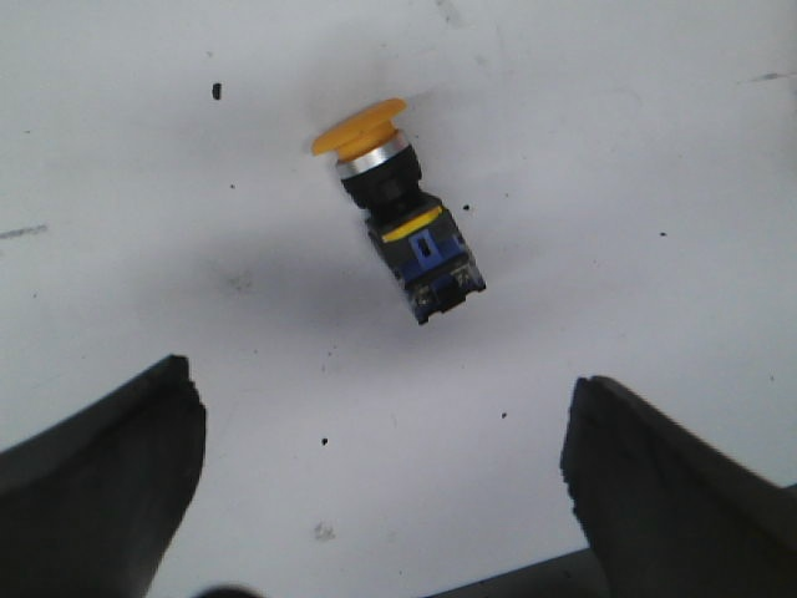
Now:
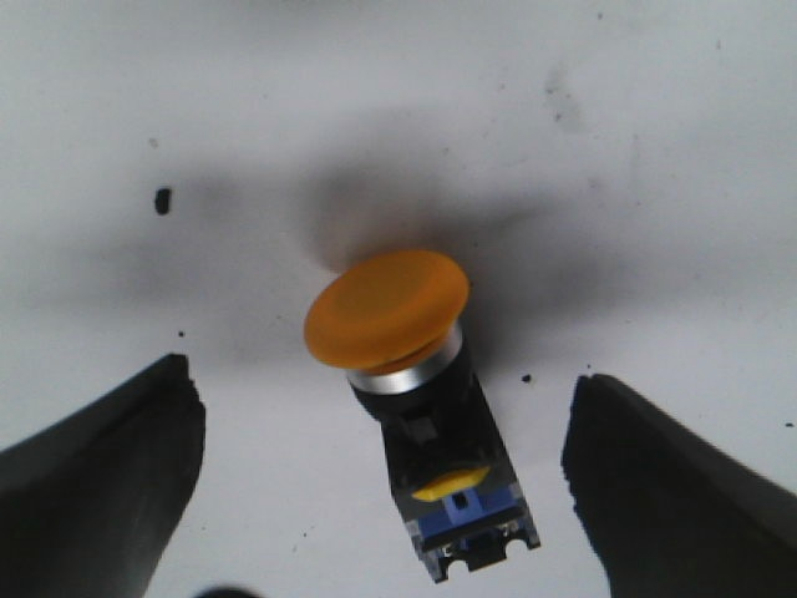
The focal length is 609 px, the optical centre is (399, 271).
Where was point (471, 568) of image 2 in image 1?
[443, 311]
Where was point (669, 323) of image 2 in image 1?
[554, 156]
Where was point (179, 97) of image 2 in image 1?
[224, 25]
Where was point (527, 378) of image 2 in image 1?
[467, 207]
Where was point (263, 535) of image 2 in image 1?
[299, 351]
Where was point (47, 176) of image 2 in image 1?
[149, 79]
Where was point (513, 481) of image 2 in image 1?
[457, 232]
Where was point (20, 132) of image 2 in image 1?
[133, 53]
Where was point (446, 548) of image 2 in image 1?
[422, 293]
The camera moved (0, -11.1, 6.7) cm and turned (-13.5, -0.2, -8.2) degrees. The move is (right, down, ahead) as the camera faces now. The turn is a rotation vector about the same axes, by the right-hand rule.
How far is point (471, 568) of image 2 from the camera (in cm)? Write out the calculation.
Match in image 1: (443, 311)
Lens distortion: small
With the camera's turn undone = (443, 311) rotated by (13.5, 0.2, 8.2) degrees = (450, 173)
Disparity in y = 173 - 568 = -395 px
Pixels from centre = 173 - 271 = -98 px
Depth = (focal length * move down - pixels from centre * move ahead) / disparity = (609 * (-11.1) - (-98) * 6.7) / (-395) = (-6759.9 - (-656.6)) / (-395) = -6103.3 / (-395) = 15.5 cm
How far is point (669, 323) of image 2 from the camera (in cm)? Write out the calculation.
Match in image 1: (554, 156)
Lens distortion: small
With the camera's turn undone = (554, 156) rotated by (13.5, 0.2, 8.2) degrees = (594, 24)
Disparity in y = 24 - 323 = -299 px
Pixels from centre = 24 - 271 = -247 px
Depth = (focal length * move down - pixels from centre * move ahead) / disparity = (609 * (-11.1) - (-247) * 6.7) / (-299) = (-6759.9 - (-1654.9)) / (-299) = -5105 / (-299) = 17.1 cm
